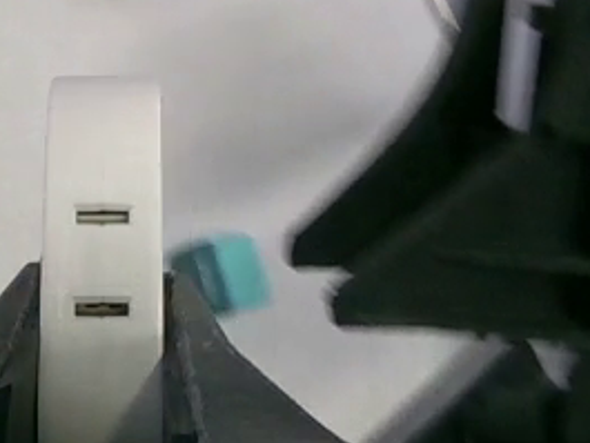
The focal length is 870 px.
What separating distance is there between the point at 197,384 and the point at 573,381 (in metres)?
0.48

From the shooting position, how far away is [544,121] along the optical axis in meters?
0.26

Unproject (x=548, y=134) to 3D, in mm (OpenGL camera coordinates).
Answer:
(71, 25, -261)

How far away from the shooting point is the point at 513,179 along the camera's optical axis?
264mm

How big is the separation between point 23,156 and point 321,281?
0.703 feet

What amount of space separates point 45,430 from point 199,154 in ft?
1.45

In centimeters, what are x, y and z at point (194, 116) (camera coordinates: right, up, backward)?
(-6.1, 6.3, -52.1)

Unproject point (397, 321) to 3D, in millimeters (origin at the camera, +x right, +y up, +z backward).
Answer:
(29, -30, -271)

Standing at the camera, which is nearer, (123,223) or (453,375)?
(123,223)

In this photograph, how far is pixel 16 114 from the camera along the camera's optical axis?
1.410 ft

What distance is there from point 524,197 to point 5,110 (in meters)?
0.27

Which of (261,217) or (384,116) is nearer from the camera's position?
(261,217)

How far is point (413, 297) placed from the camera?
269 mm

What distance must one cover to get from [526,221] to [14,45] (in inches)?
11.39

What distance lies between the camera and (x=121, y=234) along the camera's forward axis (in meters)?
0.11

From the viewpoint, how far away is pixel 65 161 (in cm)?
11.5

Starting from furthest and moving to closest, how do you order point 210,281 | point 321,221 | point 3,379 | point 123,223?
point 210,281
point 321,221
point 123,223
point 3,379

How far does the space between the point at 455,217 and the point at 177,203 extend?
0.834ft

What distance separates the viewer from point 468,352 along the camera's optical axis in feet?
2.12

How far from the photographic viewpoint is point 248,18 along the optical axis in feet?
1.91

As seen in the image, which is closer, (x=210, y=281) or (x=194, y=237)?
(x=210, y=281)

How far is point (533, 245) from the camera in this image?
0.27m

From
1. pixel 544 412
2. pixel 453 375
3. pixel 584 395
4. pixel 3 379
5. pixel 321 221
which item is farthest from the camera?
pixel 453 375
